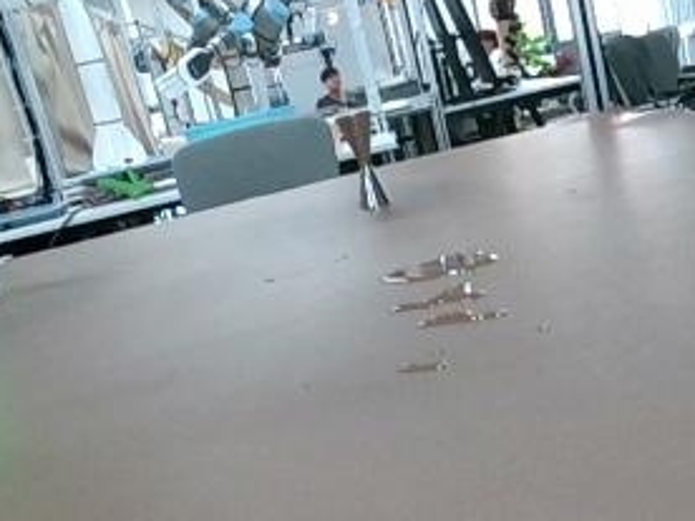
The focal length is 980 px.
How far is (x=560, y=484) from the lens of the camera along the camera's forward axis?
1.070 ft

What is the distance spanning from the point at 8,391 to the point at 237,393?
24.1 cm

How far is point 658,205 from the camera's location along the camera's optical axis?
792 mm

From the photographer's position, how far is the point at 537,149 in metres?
1.46

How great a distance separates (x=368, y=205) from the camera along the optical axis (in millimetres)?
1231

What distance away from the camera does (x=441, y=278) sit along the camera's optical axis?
2.373 feet

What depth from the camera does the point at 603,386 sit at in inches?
16.21

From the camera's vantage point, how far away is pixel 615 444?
34.7cm

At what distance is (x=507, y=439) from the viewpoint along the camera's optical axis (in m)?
0.38

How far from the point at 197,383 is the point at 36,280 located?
2.793ft

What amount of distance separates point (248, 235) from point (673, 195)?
0.61 m

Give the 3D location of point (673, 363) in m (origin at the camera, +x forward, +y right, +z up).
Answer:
(0.414, 0.143, -0.045)

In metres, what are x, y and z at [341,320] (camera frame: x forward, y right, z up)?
(0.664, -0.003, -0.042)

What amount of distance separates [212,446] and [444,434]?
0.12m

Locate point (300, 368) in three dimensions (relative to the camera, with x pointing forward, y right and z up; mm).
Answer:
(570, -27, -64)

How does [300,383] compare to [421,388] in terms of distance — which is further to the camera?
[300,383]

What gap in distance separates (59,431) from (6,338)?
41.3cm

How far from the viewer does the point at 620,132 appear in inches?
55.71

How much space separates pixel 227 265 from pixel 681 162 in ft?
1.58
